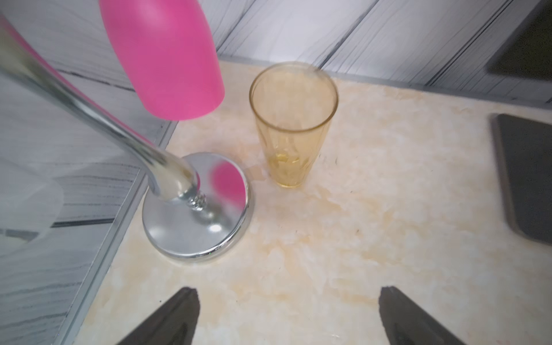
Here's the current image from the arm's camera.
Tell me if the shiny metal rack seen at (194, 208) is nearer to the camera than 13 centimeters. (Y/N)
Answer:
N
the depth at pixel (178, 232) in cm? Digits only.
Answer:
22.8
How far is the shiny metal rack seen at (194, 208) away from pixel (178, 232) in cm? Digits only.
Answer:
3.1
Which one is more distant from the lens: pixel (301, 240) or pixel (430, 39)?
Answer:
pixel (430, 39)
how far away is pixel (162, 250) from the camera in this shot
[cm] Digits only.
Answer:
22.7
